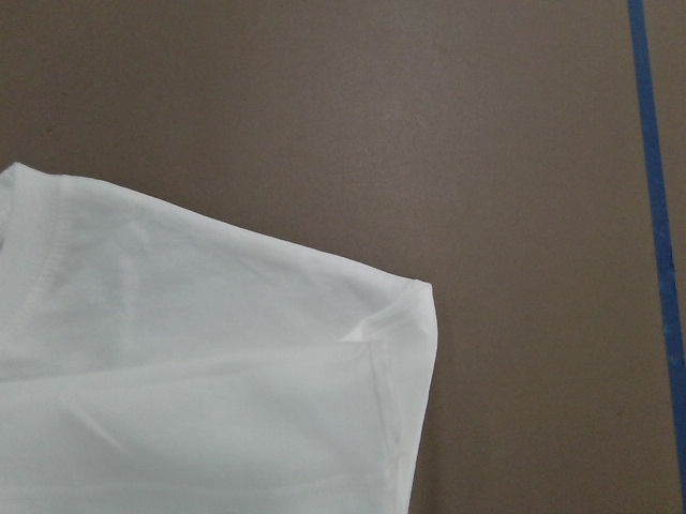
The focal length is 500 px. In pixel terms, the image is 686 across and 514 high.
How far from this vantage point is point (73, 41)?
0.851ft

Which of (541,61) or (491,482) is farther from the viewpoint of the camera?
(541,61)

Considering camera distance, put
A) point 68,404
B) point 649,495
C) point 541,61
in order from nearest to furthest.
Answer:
point 68,404 < point 649,495 < point 541,61

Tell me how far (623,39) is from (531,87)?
7.2 centimetres

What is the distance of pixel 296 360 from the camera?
9.27 inches

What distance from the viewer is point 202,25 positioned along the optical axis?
26.9 centimetres

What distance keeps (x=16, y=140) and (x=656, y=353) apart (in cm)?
34.3

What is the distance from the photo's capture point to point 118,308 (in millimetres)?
232

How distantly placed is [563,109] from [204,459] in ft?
0.865

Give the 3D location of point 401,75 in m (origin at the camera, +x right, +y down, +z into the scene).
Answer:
(0.032, -0.100, 0.276)

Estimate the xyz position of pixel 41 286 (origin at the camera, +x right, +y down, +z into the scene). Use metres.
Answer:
(-0.141, 0.014, 0.230)

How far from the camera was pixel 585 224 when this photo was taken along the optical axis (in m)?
0.269

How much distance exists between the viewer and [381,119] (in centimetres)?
26.9

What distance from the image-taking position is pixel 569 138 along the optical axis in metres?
0.279

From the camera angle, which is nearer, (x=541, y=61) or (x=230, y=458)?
(x=230, y=458)

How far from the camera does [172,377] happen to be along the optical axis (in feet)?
0.747

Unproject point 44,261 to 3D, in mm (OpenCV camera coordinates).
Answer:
(-141, 3, 233)

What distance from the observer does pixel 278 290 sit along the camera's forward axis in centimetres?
24.2

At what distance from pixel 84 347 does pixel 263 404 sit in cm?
8.6

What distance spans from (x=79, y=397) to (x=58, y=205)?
3.62 inches

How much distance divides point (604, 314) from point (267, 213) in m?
0.182

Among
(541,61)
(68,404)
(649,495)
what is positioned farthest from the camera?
(541,61)

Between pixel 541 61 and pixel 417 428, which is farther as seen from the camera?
pixel 541 61
